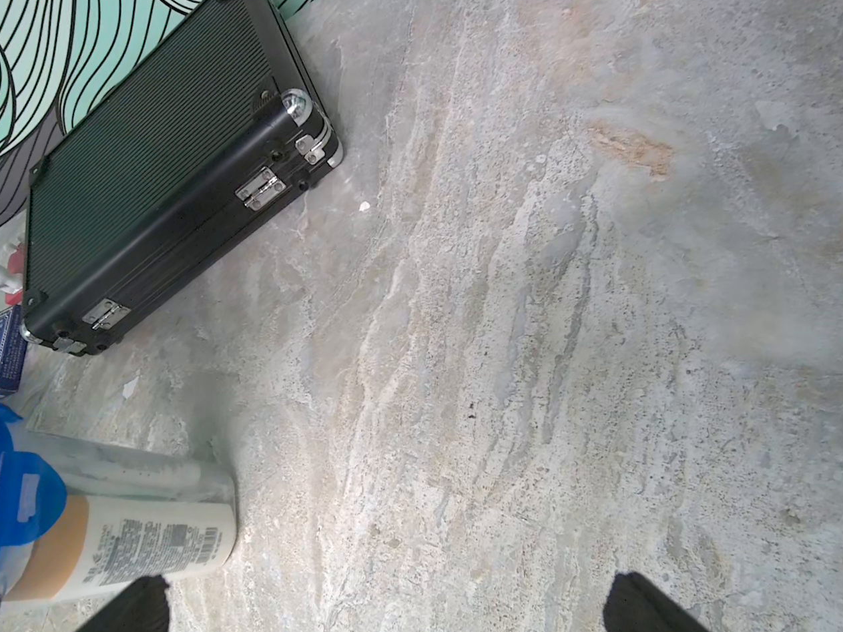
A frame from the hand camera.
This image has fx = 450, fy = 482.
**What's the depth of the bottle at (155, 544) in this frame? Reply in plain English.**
The bottle at (155, 544) lies at roughly 0.241 m from the camera.

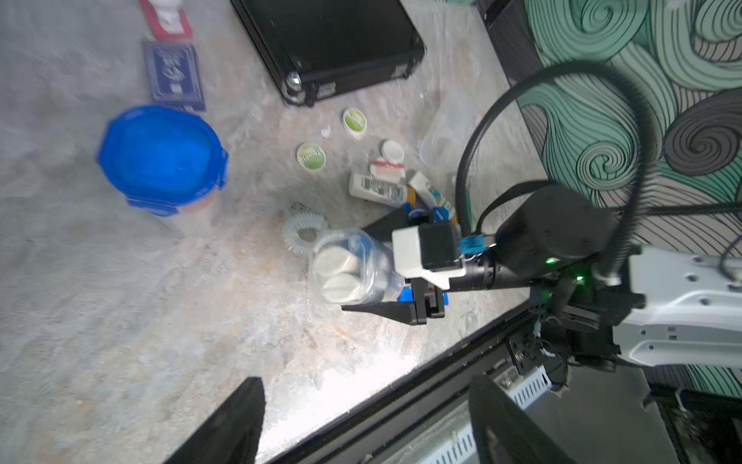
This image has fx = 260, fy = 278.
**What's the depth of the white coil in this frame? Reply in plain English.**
The white coil lies at roughly 0.393 m from the camera.

